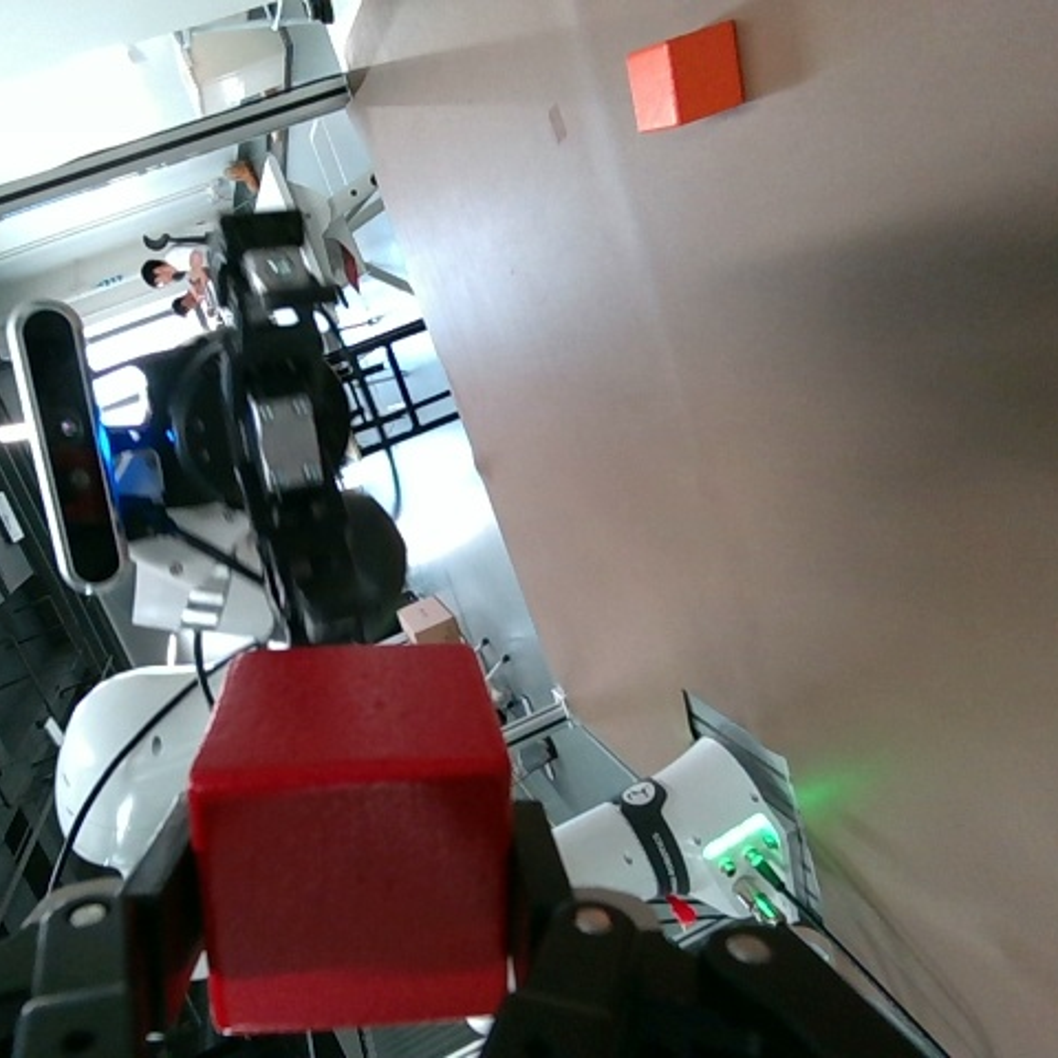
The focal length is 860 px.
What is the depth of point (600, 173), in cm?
73.3
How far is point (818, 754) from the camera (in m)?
0.766
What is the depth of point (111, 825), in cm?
53.0
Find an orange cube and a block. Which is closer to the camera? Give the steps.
Orange cube: pixel (686, 73), depth ≈ 52.2 cm
Block: pixel (351, 840), depth ≈ 13.1 cm
Compare the depths: 13.1 < 52.2
Closer to the camera: block
